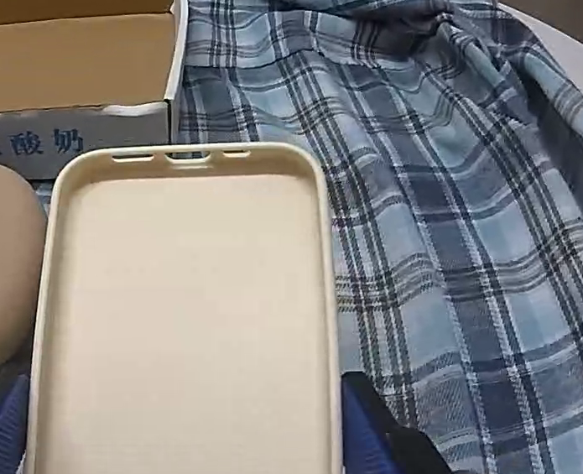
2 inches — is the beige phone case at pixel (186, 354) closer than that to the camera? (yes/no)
No
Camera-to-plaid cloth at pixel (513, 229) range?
Approximately 8.7 inches
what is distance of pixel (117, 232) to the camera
Approximately 5.0 inches
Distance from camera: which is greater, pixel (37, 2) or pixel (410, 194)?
Pixel (37, 2)
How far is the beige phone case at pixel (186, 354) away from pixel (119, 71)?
Approximately 8.4 inches
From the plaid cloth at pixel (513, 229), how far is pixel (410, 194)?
Approximately 2.0 inches
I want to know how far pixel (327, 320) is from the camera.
Approximately 4.8 inches
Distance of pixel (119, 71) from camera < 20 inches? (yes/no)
Yes
